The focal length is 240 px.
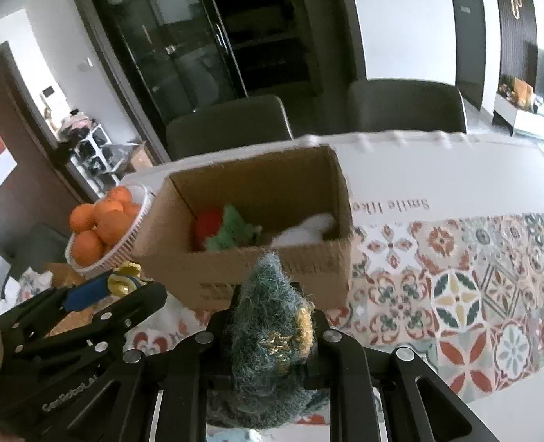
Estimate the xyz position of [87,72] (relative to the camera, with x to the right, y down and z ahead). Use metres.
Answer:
(-1.313, -1.086, 1.095)

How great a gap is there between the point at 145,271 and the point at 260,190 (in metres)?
0.19

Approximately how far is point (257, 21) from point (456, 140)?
8.933ft

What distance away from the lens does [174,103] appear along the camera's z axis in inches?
57.28

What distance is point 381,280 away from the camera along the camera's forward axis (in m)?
0.30

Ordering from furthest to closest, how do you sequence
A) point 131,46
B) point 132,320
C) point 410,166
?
point 131,46 > point 410,166 > point 132,320

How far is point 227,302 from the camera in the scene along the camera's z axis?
29.5 cm

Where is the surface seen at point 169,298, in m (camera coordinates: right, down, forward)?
(-0.174, 0.131, 0.367)

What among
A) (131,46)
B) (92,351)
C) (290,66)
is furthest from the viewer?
(290,66)

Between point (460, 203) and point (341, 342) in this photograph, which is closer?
point (341, 342)

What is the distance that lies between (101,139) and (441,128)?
2068mm

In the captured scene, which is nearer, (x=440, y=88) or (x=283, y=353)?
(x=283, y=353)

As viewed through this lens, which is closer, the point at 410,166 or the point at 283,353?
the point at 283,353

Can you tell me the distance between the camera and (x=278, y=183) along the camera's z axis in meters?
0.33

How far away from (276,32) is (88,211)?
9.221 feet

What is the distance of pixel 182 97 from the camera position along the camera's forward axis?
1.42 m

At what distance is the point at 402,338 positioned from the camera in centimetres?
24.5

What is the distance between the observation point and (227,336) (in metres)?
0.08

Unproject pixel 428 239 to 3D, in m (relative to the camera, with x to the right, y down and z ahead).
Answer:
(0.248, 0.027, 0.324)

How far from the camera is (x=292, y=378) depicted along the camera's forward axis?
0.225 feet

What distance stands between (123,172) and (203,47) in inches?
42.27

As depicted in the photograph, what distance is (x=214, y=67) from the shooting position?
1250 mm

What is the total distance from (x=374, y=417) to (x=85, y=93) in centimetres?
213.0
